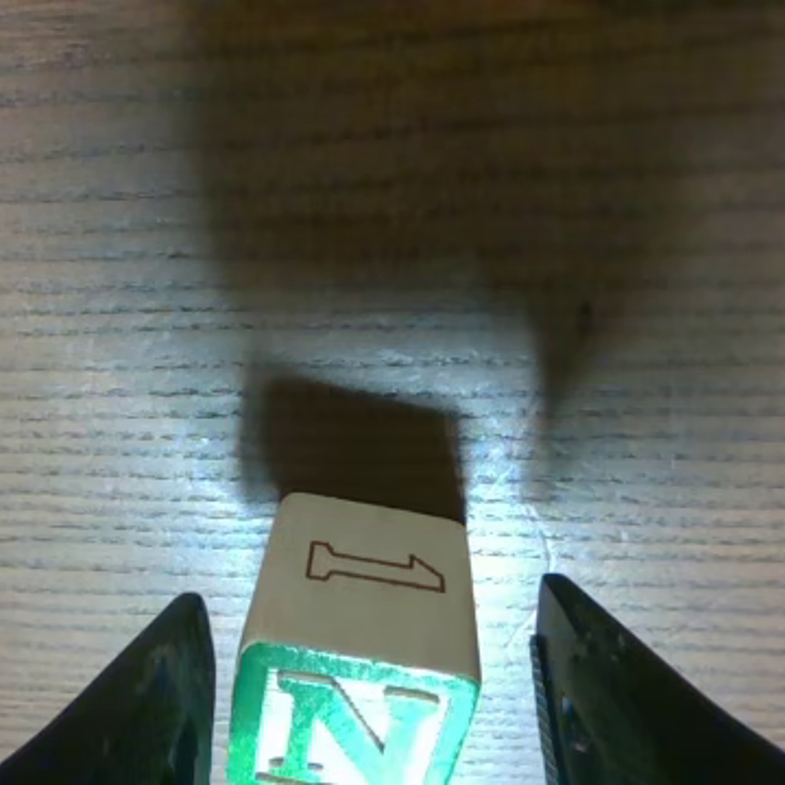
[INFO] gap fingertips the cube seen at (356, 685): 0.009 m
